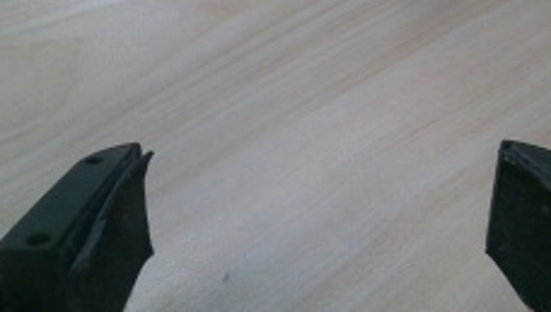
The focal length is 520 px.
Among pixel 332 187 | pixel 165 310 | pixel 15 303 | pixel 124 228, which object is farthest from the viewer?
pixel 332 187

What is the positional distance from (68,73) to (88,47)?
0.01 meters

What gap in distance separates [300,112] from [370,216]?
40mm

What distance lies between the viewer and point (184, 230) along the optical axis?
14.0cm

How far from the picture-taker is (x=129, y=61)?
168mm

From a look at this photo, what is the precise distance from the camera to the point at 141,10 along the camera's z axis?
0.18 meters

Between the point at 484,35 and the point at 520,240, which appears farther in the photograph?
the point at 484,35

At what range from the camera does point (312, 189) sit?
0.499 feet

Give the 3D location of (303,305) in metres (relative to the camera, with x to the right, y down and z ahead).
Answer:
(0.007, 0.038, 0.134)

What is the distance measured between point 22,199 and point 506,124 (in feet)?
0.49

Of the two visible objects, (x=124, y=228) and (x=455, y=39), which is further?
(x=455, y=39)

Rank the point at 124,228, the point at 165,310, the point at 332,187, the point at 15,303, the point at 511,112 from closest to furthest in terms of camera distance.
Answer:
1. the point at 15,303
2. the point at 124,228
3. the point at 165,310
4. the point at 332,187
5. the point at 511,112

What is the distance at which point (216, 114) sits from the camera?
0.16 metres

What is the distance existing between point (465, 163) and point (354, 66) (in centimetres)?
4.9

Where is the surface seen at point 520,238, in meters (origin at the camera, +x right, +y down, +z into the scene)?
(0.042, 0.014, 0.090)

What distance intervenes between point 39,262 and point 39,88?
10.8cm

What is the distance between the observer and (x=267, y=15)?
18.7 centimetres

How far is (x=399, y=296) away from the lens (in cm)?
13.9

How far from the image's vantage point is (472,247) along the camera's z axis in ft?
0.49

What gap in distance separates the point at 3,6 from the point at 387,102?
13.3 cm

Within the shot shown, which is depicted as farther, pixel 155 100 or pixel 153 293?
pixel 155 100

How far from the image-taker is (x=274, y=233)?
0.471 ft

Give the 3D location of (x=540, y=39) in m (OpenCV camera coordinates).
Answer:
(0.101, -0.045, 0.200)
